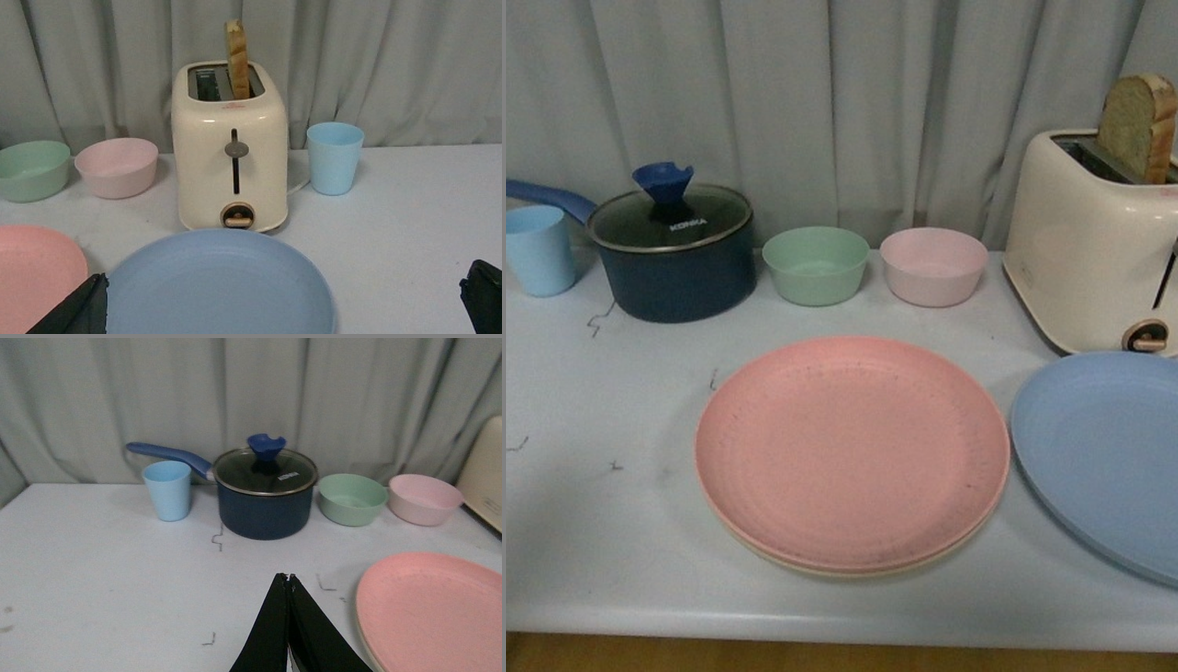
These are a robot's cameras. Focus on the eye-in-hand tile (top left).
The sideways and vertical offset from the gripper's axis to the blue plate at pixel (210, 322) is 3.1 cm left and 25.9 cm down.
In the pointing direction, the distance still to close between the jaws and the blue plate at pixel (210, 322) is 21.6 cm.
